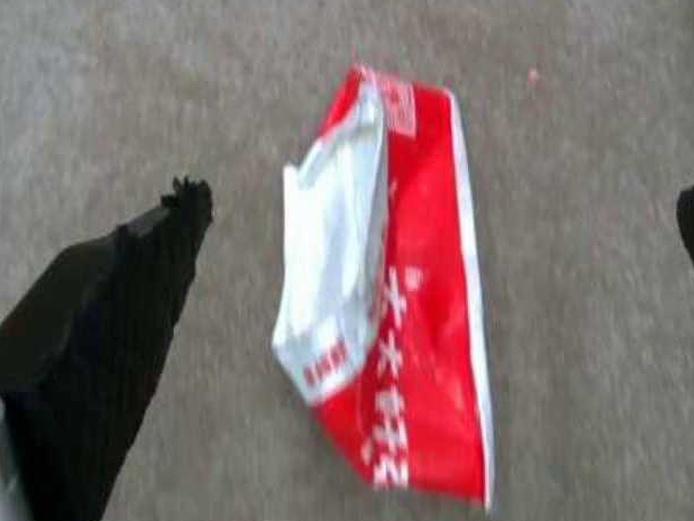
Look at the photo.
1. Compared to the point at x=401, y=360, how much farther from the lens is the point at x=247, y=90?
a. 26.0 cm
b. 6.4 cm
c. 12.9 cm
b
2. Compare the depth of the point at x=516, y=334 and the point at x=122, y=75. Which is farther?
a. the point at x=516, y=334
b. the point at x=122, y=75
b
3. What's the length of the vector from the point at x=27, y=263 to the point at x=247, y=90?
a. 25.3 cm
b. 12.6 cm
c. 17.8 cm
b
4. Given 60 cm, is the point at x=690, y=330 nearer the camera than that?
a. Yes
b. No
a
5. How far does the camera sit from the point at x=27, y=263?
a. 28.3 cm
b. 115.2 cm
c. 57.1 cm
a
